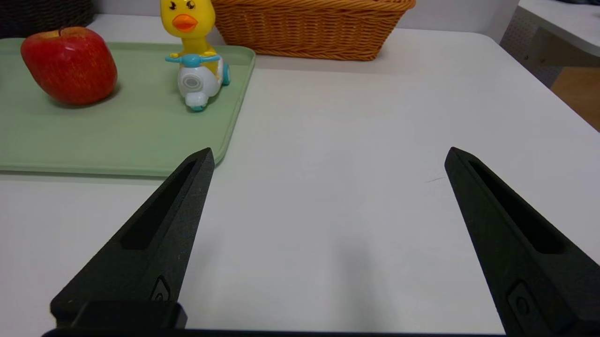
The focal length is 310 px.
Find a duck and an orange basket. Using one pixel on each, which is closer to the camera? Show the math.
Duck: pixel (188, 15), depth ≈ 28.2 cm
Orange basket: pixel (338, 29), depth ≈ 40.6 cm
Comparison: 28.2 < 40.6
Closer: duck
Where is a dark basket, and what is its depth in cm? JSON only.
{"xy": [30, 17], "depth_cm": 44.4}
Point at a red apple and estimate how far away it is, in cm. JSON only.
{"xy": [67, 57], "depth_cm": 29.6}
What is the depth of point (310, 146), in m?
0.30
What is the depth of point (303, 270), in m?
0.20
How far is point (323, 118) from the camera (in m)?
0.34
